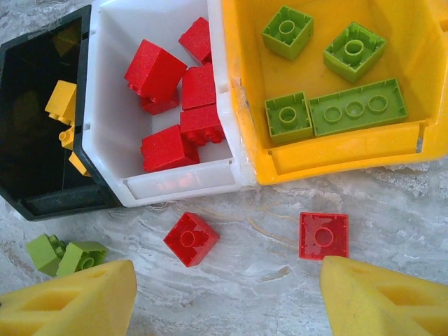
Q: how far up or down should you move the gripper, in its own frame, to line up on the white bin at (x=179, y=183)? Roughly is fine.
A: 3 cm down
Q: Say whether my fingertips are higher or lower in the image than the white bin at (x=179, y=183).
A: lower
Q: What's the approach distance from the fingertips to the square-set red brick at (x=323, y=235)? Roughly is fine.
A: about 8 cm
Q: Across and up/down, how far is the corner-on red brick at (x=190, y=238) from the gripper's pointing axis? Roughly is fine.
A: 3 cm left; 8 cm down
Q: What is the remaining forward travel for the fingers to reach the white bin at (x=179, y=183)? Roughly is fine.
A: about 12 cm
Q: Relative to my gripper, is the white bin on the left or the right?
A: left
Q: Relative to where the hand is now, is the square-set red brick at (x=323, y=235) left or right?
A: right
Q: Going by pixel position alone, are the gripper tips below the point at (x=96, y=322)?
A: no
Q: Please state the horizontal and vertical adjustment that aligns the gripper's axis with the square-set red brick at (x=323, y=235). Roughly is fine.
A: 7 cm right; 5 cm down
